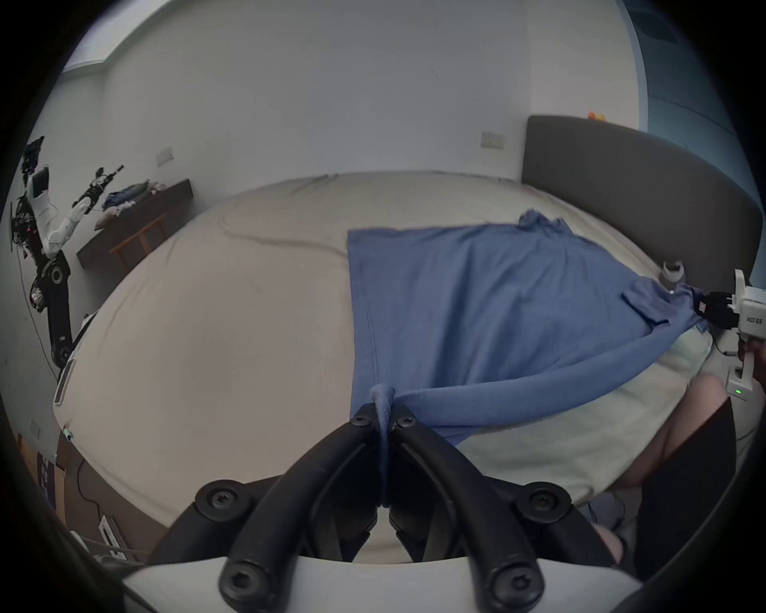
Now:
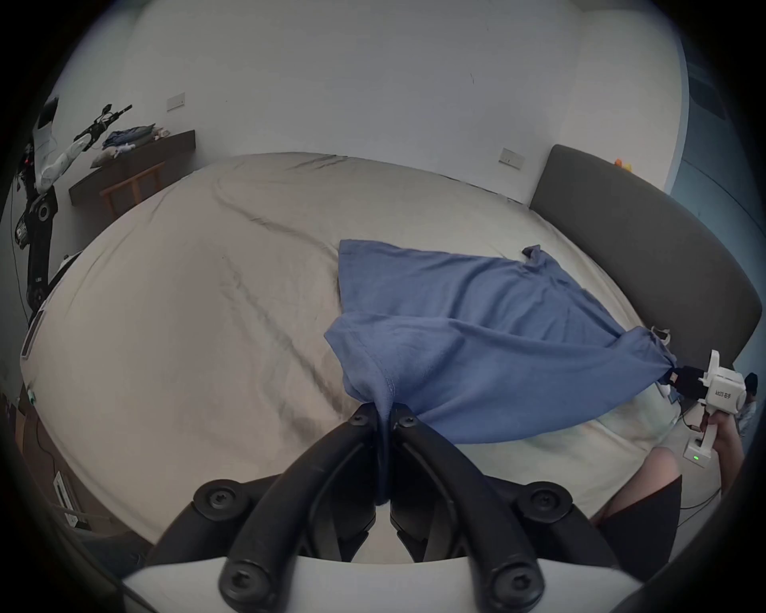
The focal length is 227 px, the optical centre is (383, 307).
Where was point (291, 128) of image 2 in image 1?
[279, 159]
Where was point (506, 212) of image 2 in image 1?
[498, 190]
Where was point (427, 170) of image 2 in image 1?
[415, 170]
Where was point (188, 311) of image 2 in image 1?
[216, 324]
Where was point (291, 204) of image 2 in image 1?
[294, 223]
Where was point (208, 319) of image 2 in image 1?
[236, 325]
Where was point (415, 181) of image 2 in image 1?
[406, 181]
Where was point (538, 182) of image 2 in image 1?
[523, 156]
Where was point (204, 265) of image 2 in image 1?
[225, 286]
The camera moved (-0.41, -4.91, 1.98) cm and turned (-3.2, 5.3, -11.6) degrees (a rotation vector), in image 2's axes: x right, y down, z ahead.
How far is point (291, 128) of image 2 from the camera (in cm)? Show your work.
In image 1: (279, 159)
Lens distortion: too large to triangulate
Estimated depth ≈ 93.2 cm
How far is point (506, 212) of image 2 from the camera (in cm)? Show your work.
In image 1: (498, 190)
Lens distortion: too large to triangulate
Estimated depth ≈ 88.2 cm
